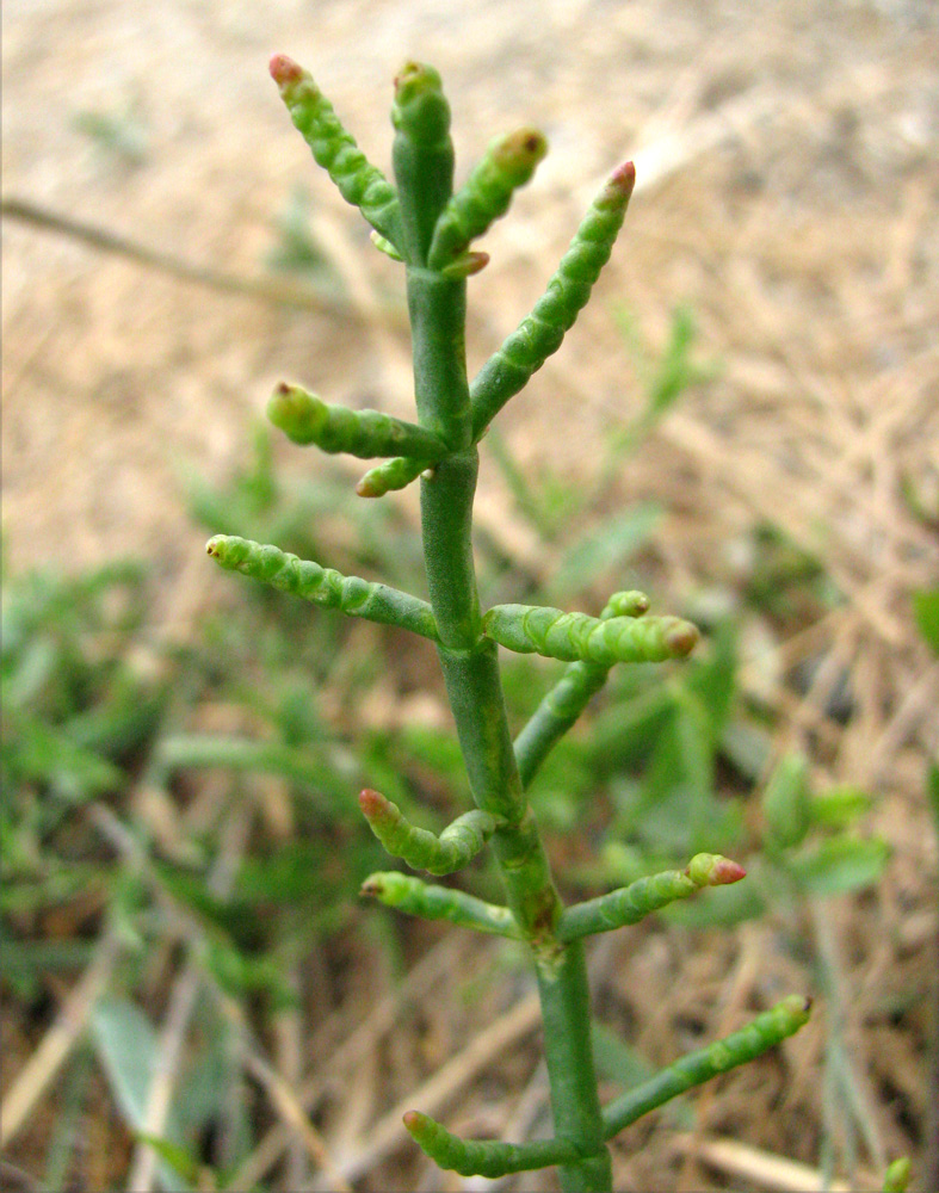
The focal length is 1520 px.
what is distance of the succulent green stem @ (322,585) to the camera
about 164 millimetres
How far away does the bright green segment @ (554,303) sit from the point where this was shot?
about 155 millimetres
distance camera the spot at (456,427)
about 159 millimetres
Which one is less deep in the scene, the spot at (387,609) or the spot at (505,158)?
the spot at (505,158)
What's the 3D distance the succulent green stem @ (322,585) to the spot at (543,626)?
about 25 millimetres
I want to know how far the spot at (543,626) is from the camera.
about 159 millimetres
